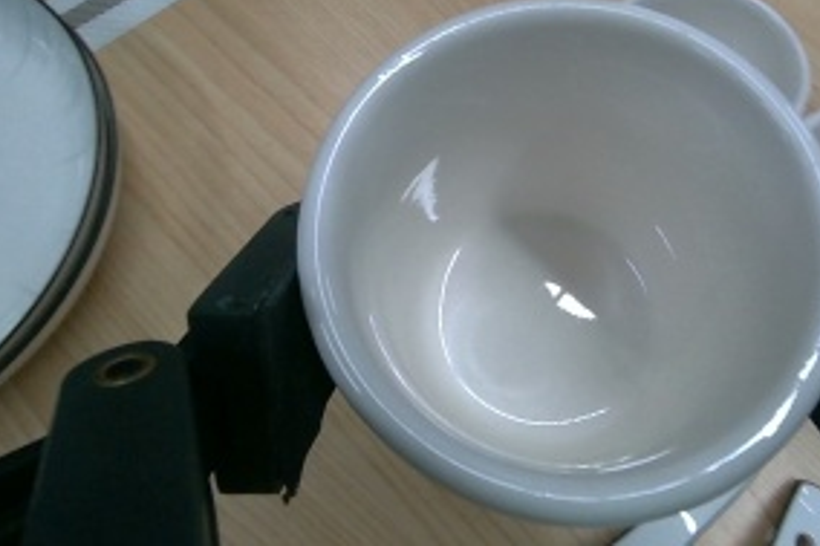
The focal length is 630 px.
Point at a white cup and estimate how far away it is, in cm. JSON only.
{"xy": [578, 244], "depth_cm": 9.7}
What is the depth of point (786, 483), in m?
0.201
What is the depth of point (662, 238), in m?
0.092
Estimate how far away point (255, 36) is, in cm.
26.3
